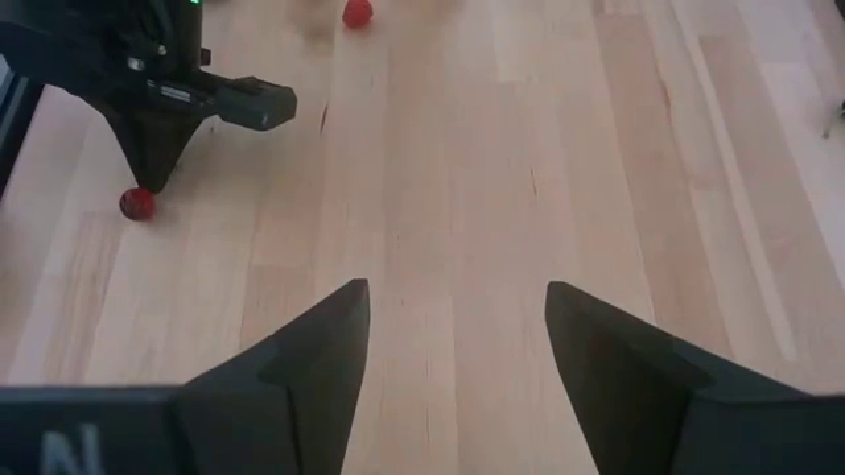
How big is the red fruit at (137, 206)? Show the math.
Real span: about 2.4 cm
Edge pixels: (137, 188), (137, 221)
Span in the image = 221 - 188 = 33 px
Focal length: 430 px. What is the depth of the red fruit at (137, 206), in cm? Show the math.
Distance from the camera = focal length * real span / span in the image = 430 * 2.4 / 33 = 31.3 cm
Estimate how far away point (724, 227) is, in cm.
31.8
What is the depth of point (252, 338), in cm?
27.9
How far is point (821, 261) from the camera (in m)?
0.31
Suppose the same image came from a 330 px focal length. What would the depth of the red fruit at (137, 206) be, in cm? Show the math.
Distance from the camera = focal length * real span / span in the image = 330 * 2.4 / 33 = 24.0 cm
